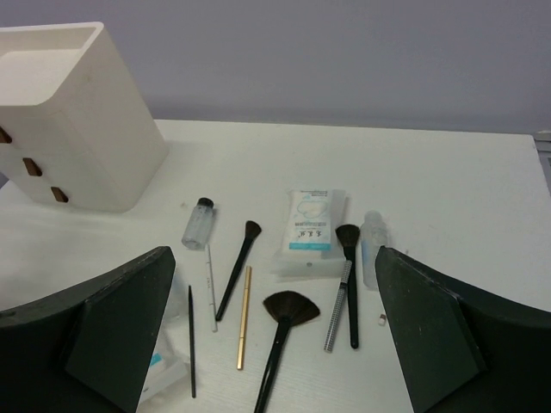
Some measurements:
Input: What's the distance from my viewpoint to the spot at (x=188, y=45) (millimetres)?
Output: 696 mm, roughly.
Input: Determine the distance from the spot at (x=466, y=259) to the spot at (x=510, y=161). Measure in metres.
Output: Best guess: 0.228 m.
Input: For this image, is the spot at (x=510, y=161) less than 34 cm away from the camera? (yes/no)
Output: No
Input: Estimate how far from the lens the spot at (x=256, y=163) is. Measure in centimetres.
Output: It's 68.3 cm away.
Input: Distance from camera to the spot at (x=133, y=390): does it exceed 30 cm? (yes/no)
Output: No
